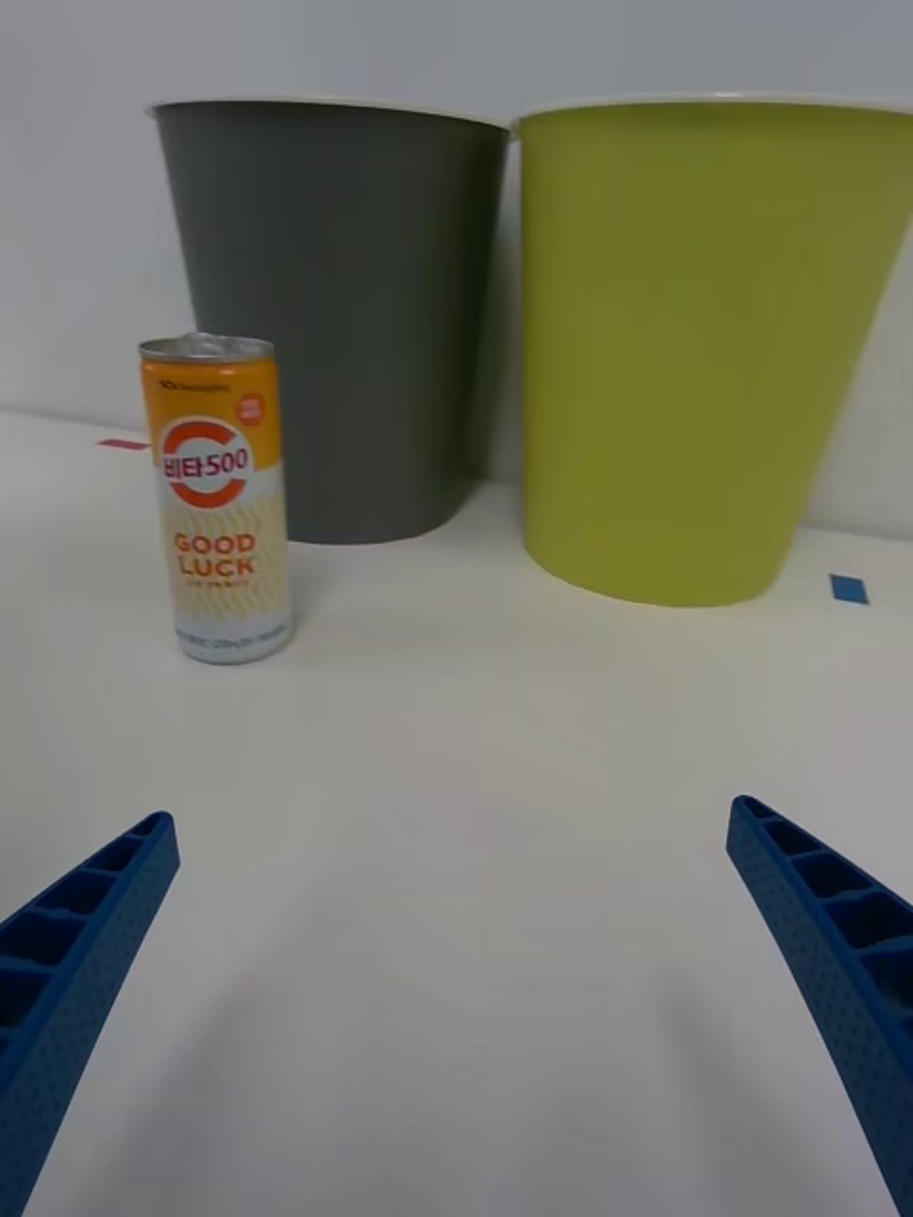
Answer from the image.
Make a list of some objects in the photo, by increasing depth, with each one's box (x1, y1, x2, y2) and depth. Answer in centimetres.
1. orange beverage can: [139, 333, 291, 664], 27.7 cm
2. yellow-green bin: [517, 97, 913, 605], 32.0 cm
3. dark gray bin: [152, 101, 510, 542], 36.6 cm

